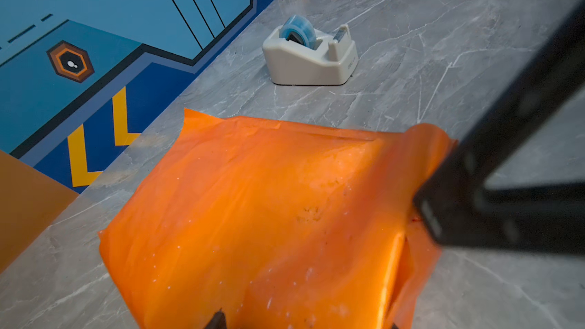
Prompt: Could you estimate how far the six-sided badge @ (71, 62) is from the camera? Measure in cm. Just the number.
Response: 32.4

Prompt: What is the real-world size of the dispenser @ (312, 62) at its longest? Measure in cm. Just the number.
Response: 12.0

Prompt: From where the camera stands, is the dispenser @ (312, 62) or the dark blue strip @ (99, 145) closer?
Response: dispenser

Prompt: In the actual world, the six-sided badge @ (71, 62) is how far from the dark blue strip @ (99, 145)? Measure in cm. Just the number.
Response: 11.0

